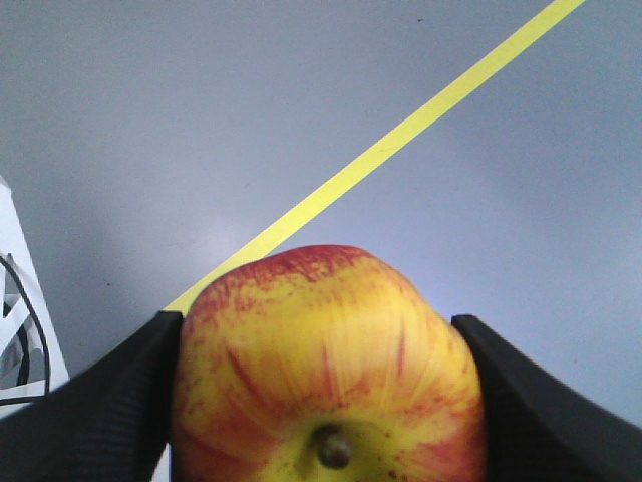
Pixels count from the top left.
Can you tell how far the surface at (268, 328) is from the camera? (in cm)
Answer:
about 8.8 cm
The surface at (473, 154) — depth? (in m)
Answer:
about 1.198 m
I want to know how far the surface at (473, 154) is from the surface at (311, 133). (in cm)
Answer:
about 40.7 cm
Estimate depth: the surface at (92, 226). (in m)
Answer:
about 1.041 m
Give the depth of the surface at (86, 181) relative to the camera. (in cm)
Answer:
about 107.0 cm
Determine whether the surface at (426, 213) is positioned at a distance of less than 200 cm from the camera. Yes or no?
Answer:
yes
